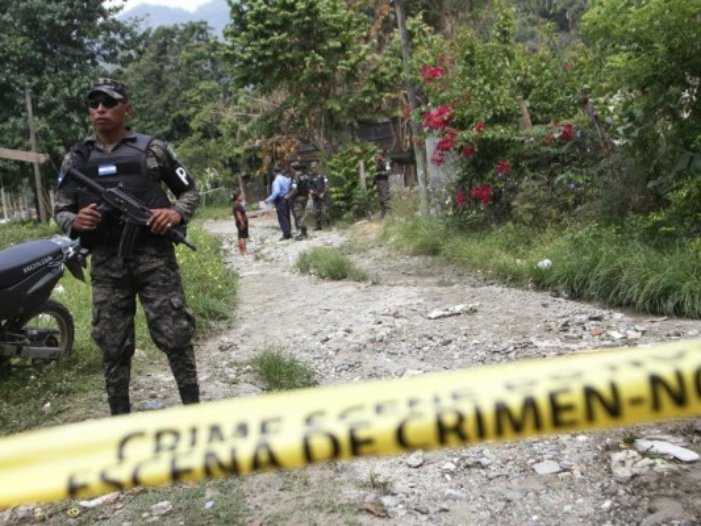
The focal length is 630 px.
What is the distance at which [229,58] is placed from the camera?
1777cm

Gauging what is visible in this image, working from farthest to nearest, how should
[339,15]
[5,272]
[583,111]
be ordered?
[339,15] → [583,111] → [5,272]

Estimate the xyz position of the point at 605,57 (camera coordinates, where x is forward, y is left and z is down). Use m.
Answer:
(6.88, -2.76, -2.23)

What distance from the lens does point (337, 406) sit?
145cm

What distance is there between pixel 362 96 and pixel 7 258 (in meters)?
14.3

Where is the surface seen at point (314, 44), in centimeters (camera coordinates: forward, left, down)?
(1730, 98, -603)

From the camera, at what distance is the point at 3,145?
22.7 meters

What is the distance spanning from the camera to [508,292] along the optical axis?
6043 millimetres

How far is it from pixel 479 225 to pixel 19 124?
766 inches

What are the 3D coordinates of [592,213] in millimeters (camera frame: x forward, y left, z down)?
(6919, -2637, -538)

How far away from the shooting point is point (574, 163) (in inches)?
307

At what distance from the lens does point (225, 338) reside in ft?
18.7

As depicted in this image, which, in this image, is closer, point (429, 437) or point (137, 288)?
point (429, 437)

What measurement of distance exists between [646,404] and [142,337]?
182 inches

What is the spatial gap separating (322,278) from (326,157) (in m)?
10.6

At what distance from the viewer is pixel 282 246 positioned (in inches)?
499

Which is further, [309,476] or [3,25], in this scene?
[3,25]

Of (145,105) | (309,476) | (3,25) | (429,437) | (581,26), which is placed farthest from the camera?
(145,105)

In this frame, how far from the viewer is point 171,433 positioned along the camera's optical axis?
146cm

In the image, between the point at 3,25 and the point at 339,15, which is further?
the point at 3,25

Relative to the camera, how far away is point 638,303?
201 inches

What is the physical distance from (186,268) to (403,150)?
15012 millimetres

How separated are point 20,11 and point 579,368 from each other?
25108mm
